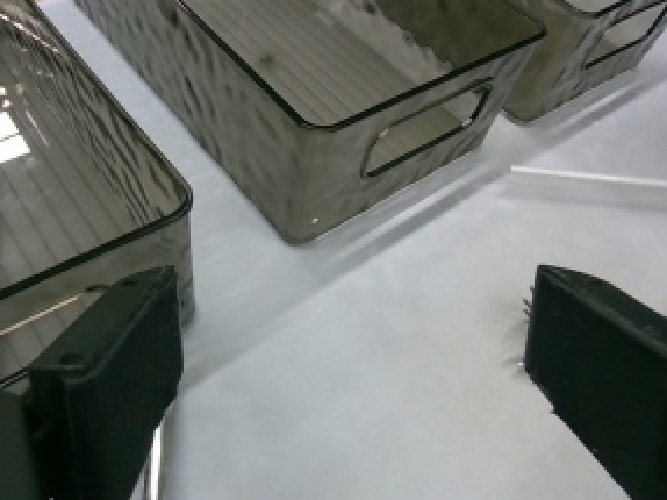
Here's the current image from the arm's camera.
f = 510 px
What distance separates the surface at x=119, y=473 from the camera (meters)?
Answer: 0.071 m
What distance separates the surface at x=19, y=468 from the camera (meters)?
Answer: 0.051 m
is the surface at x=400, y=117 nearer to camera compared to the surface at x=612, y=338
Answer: nope
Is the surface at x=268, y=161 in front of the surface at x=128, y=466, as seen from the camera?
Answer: nope
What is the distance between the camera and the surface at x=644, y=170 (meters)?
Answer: 0.325 m
